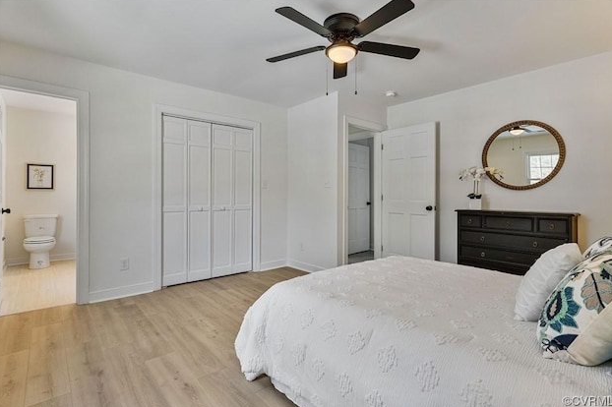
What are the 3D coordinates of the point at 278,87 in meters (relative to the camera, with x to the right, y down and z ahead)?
(-0.34, -1.44, 3.88)

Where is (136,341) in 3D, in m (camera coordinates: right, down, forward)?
(-1.28, 1.04, 2.35)

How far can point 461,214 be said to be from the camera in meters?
3.57

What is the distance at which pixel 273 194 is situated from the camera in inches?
185

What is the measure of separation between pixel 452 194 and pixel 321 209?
1.72 metres

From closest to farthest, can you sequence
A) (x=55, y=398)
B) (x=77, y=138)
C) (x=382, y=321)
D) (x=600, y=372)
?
(x=600, y=372)
(x=382, y=321)
(x=55, y=398)
(x=77, y=138)

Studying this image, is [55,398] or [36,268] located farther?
[36,268]

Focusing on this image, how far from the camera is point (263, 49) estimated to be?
2857 mm

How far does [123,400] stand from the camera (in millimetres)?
1679

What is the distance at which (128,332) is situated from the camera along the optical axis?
250 cm

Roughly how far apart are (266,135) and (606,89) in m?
3.83

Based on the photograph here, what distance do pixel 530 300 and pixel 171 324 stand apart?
8.45ft

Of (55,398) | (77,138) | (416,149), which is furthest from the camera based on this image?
(416,149)

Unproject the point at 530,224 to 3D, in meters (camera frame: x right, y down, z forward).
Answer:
(2.25, 0.21, 3.08)

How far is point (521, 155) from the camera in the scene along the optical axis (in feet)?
11.3

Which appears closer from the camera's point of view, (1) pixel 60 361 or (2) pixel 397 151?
(1) pixel 60 361

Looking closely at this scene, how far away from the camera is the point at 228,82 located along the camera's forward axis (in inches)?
146

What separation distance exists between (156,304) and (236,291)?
0.82m

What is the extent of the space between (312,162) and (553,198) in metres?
2.82

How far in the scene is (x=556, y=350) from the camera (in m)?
0.98

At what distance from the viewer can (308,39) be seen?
266 centimetres

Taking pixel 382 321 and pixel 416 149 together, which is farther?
pixel 416 149

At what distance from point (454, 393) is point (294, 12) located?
2.05 metres
